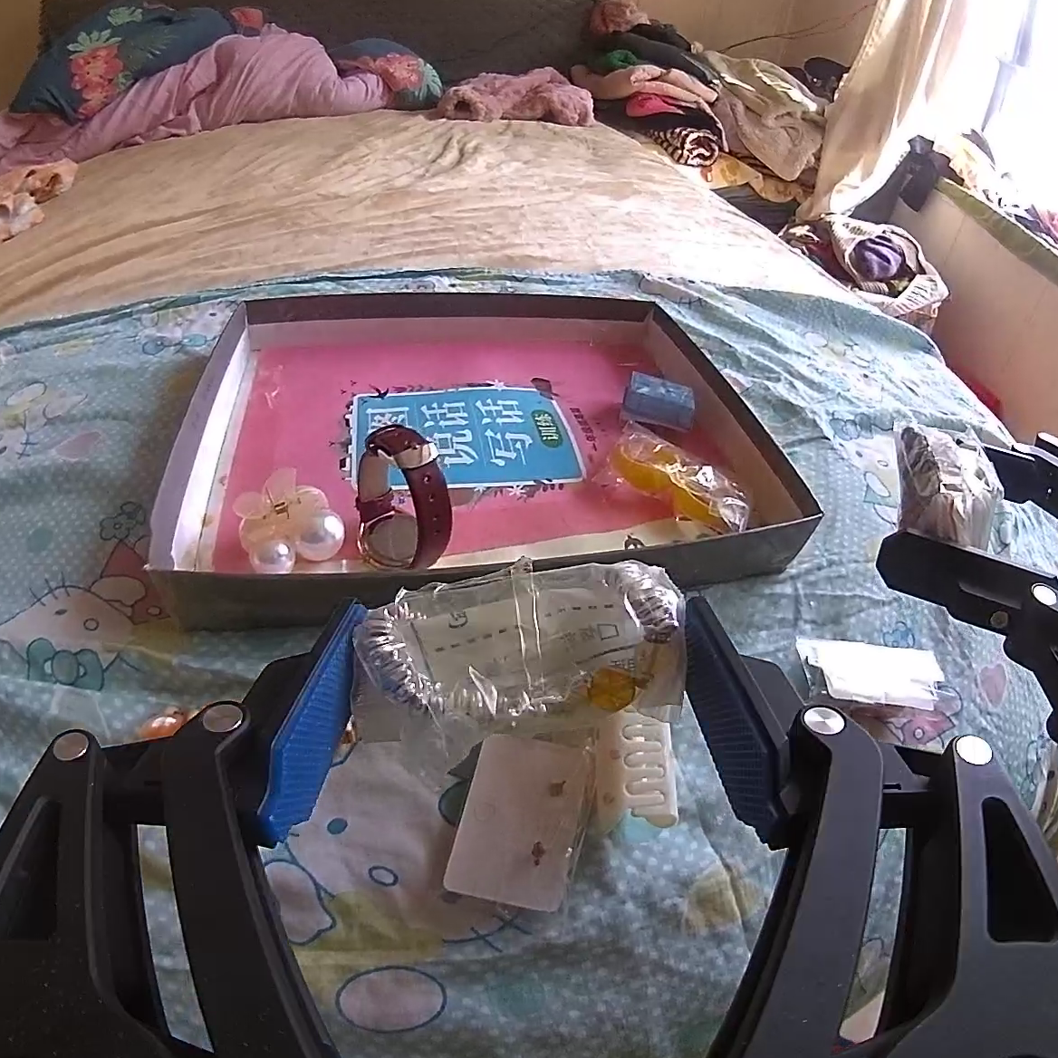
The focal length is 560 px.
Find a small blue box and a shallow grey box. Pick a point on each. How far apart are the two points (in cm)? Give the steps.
Small blue box: at (659, 397), depth ≈ 32.2 cm
Shallow grey box: at (739, 430), depth ≈ 31.5 cm
Difference in the image plane ≈ 5.2 cm
Depth difference = 32.2 - 31.5 = 0.7 cm
Total distance = sqrt(difference in the image plane^2 + depth difference^2) = sqrt(5.2^2 + 0.7^2) = 5.2 cm
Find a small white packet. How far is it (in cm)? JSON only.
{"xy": [874, 671], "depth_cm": 21.9}
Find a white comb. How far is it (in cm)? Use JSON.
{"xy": [645, 762], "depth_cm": 16.7}
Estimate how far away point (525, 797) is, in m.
0.173
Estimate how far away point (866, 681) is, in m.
0.214
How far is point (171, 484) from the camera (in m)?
0.212
